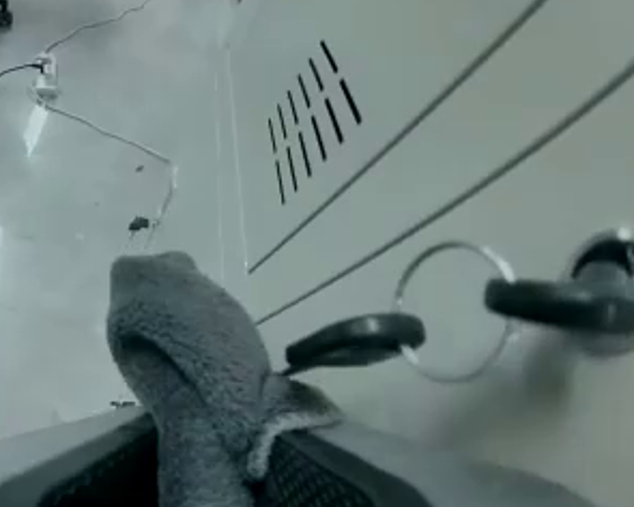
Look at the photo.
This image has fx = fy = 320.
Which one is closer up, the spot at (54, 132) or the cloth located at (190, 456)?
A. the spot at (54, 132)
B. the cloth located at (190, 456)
B. the cloth located at (190, 456)
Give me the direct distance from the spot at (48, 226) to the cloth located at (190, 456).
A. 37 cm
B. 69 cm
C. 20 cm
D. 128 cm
B. 69 cm
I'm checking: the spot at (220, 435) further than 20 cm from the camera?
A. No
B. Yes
A. No
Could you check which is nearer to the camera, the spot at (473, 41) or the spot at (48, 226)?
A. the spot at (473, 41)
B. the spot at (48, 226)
A. the spot at (473, 41)
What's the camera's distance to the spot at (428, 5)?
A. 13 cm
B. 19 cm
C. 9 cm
C. 9 cm
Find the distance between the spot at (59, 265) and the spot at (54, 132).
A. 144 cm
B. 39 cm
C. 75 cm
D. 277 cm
B. 39 cm
